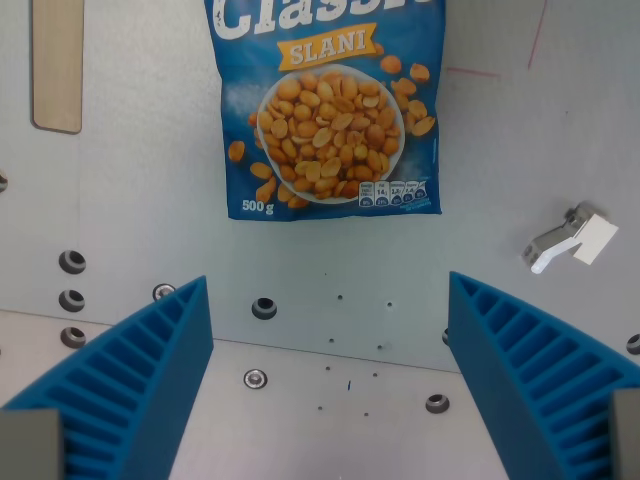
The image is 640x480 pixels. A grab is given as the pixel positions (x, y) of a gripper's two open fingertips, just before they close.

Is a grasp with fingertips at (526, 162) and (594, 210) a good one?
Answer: No

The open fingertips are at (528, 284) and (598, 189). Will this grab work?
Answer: Yes

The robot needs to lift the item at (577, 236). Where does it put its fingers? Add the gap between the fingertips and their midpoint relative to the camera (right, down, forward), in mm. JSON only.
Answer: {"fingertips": [[546, 218], [588, 270]], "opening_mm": 52, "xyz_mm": [167, -6, 414]}

